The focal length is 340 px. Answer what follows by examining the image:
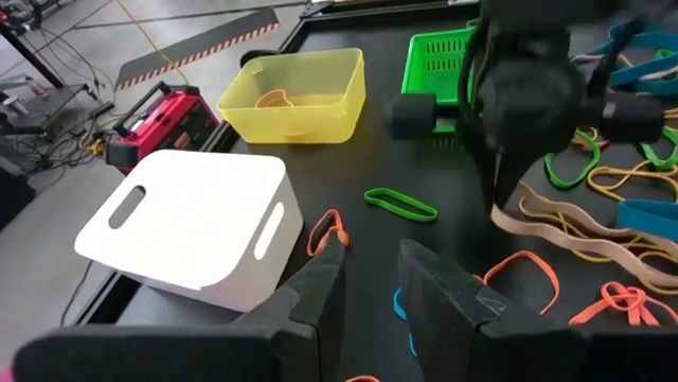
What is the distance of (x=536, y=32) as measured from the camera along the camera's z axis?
0.691 feet

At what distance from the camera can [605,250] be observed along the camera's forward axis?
0.927 ft

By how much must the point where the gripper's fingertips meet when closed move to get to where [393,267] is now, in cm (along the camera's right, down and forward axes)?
(3.9, 5.1, 21.5)

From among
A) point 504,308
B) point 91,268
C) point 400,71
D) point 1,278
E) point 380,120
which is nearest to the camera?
point 504,308

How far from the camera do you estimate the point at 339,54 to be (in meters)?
0.478

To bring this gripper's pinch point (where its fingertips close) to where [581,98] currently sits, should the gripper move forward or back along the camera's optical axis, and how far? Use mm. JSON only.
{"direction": "forward", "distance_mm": 82}

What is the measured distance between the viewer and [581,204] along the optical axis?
1.041 feet

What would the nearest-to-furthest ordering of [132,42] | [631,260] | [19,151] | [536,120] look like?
[536,120] < [631,260] < [19,151] < [132,42]

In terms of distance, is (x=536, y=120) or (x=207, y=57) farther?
(x=207, y=57)

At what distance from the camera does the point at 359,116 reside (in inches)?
18.90

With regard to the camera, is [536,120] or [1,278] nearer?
[536,120]

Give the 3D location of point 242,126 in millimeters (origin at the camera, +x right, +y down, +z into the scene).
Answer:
(-137, -92, 468)

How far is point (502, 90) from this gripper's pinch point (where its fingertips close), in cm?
15.2

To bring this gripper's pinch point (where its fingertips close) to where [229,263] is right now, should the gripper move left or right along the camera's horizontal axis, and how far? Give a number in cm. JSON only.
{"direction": "left", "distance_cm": 10.0}

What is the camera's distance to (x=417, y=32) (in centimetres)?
58.1

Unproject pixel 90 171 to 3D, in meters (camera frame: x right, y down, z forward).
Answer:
(-1.559, -0.141, 2.105)

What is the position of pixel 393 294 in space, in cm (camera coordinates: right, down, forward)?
(4.6, 9.0, 30.8)

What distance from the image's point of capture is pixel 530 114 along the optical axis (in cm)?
19.6

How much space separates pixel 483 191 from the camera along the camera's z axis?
0.294 metres

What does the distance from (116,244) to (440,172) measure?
357 mm

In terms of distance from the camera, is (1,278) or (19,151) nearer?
(1,278)

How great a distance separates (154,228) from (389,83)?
1.222 ft

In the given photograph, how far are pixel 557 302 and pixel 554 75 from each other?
177 mm

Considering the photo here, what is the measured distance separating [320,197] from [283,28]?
8.965 ft

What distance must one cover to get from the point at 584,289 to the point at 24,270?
2292mm

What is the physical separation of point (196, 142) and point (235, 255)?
5.333ft

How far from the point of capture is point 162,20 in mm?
3575
